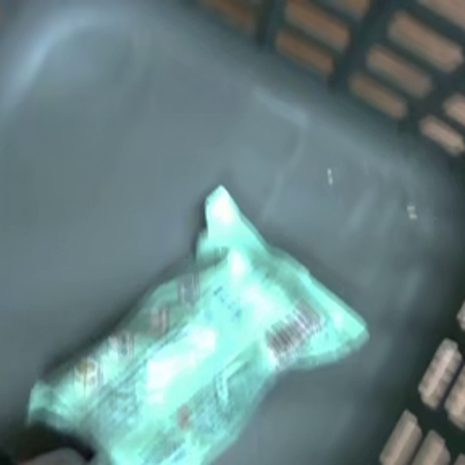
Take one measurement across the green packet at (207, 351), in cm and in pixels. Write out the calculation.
True size: about 11.9 cm
Edge pixels: (108, 457), (294, 260)
Apparent size = sqrt((294 - 108)^2 + (457 - 260)^2) = 271 px
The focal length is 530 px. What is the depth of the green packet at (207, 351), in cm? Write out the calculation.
Distance = focal length * true size / apparent size = 530 * 11.9 / 271 = 23.3 cm
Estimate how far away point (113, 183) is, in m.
0.248
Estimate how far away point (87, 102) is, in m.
0.245
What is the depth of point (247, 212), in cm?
24.9
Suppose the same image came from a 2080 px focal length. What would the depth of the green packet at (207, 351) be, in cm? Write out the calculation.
Distance = focal length * true size / apparent size = 2080 * 11.9 / 271 = 91.3 cm
